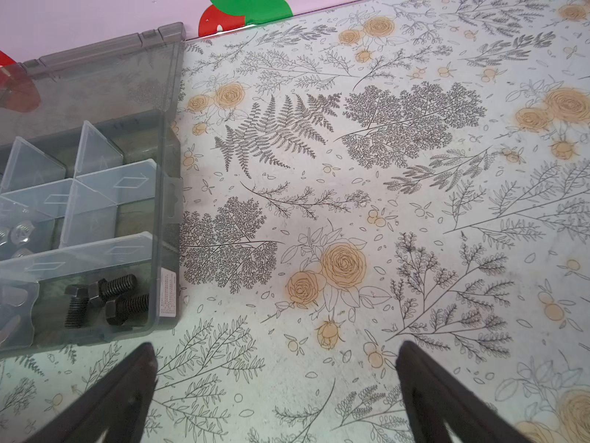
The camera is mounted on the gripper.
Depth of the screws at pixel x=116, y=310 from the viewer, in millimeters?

~200 millimeters

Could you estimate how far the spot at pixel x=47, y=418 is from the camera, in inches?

~8 inches

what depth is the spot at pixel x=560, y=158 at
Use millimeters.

~249 millimeters

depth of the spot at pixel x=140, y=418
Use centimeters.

~8 centimeters

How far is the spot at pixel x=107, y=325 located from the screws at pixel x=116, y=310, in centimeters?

~3 centimeters

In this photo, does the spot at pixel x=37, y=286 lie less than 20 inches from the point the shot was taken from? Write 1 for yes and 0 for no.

1

